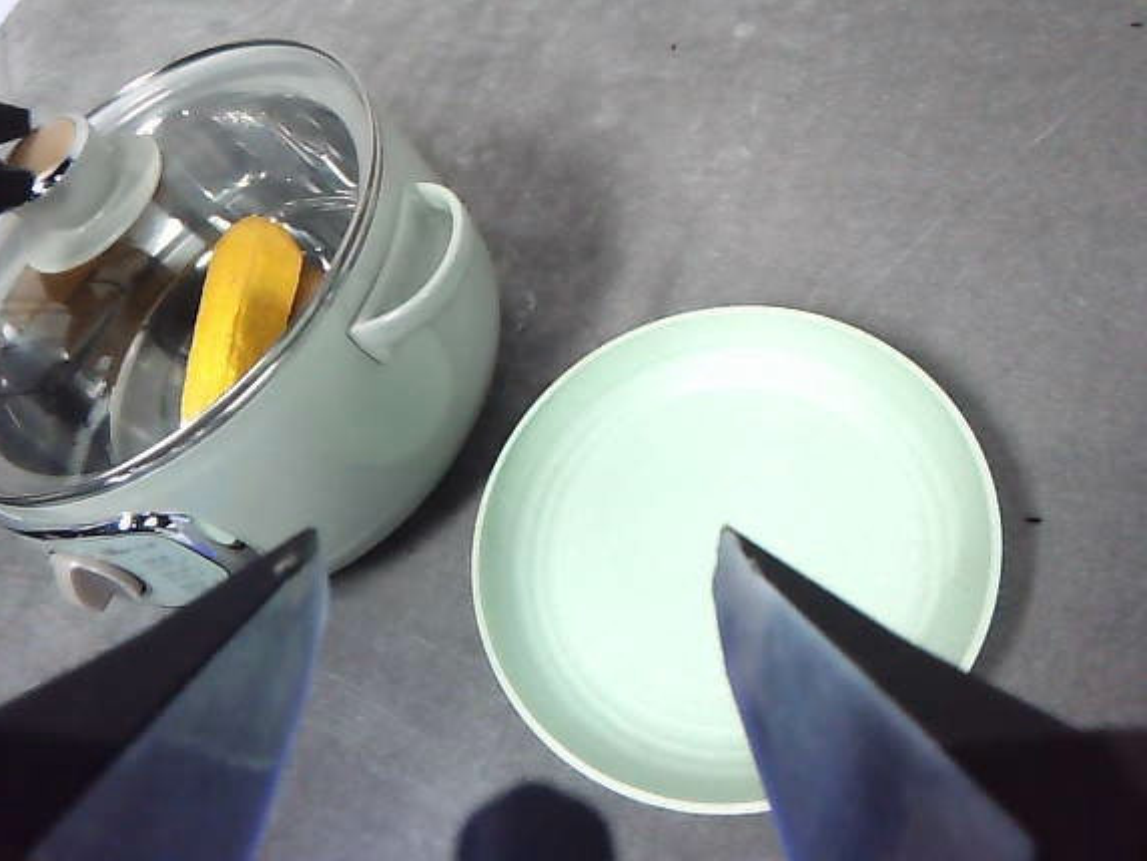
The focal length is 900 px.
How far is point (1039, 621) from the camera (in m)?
0.312
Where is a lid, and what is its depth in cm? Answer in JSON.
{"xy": [61, 330], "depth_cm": 47.1}
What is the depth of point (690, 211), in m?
0.463
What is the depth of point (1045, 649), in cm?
30.7
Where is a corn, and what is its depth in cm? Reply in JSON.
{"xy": [253, 273], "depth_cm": 44.4}
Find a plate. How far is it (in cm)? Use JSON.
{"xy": [767, 420], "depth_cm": 38.3}
